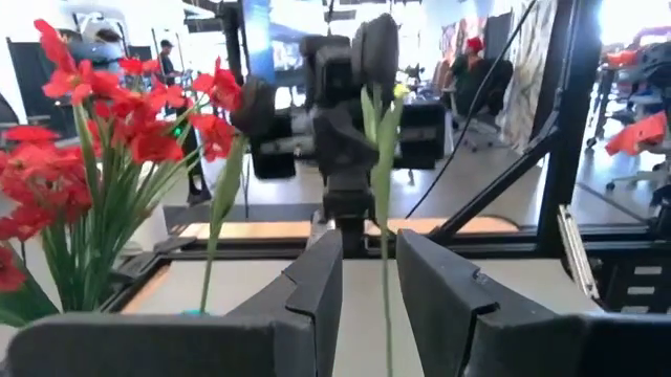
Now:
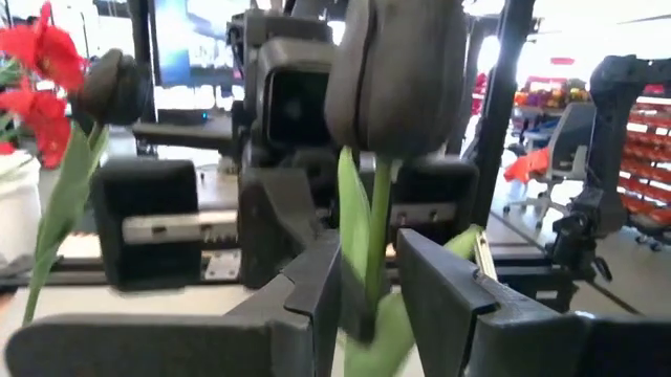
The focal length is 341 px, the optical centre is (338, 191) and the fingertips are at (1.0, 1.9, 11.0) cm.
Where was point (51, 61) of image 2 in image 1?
[221, 93]
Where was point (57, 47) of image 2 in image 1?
[224, 83]
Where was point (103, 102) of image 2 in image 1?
[248, 117]
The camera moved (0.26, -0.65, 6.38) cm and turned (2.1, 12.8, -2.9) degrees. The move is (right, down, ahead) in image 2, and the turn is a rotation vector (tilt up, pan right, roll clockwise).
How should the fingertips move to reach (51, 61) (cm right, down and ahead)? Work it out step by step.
Same point in image 1: (221, 93)
Lens distortion: small
Corrected for the turn = (221, 93) rotated by (-2.1, -12.8, 2.9) degrees = (135, 88)
Shift in x = 135 - 51 = 84 px
Pixels from centre = 135 - 338 = -203 px
Depth = (focal length * move right - pixels from centre * move ahead) / shift = (341 * 0.26 - (-203) * 6.38) / 84 = (88.66 - (-1295.14)) / 84 = 1383.8 / 84 = 16.5 cm
Right of the camera ~ -14.1 cm
Down from the camera ~ -6.4 cm
Offset = (right, down, depth) - fingertips = (-14.1, -6.4, 16.5) - (1.0, 1.9, 11.0) = (-15.1, -8.3, 5.5) cm
Between the fingers? no
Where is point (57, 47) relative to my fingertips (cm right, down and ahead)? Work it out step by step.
Same point in image 1: (224, 83)
Lens distortion: small
Corrected for the turn = (224, 83) rotated by (-2.1, -12.8, 2.9) degrees = (139, 78)
Shift in x = 139 - 57 = 82 px
Pixels from centre = 139 - 338 = -199 px
Depth = (focal length * move right - pixels from centre * move ahead) / shift = (341 * 0.26 - (-199) * 6.38) / 82 = (88.66 - (-1269.62)) / 82 = 1358.28 / 82 = 16.6 cm
Right of the camera ~ -13.9 cm
Down from the camera ~ -7.1 cm
Offset = (right, down, depth) - fingertips = (-13.9, -7.1, 16.6) - (1.0, 1.9, 11.0) = (-14.9, -9.0, 5.6) cm
Between the fingers? no
